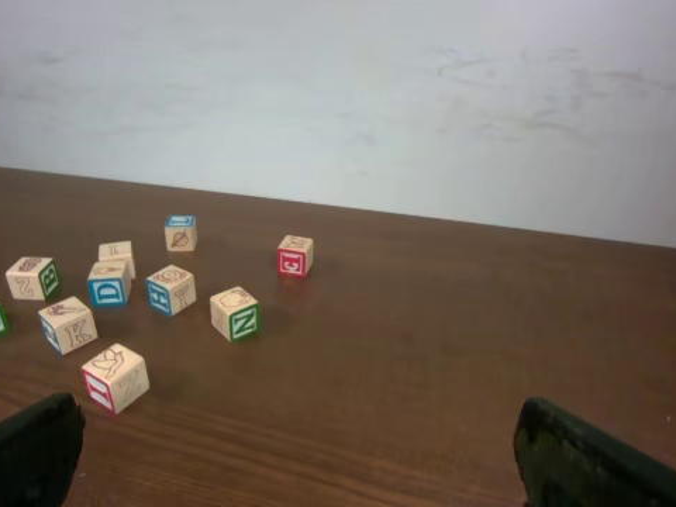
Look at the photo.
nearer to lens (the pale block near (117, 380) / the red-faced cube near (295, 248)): pale block
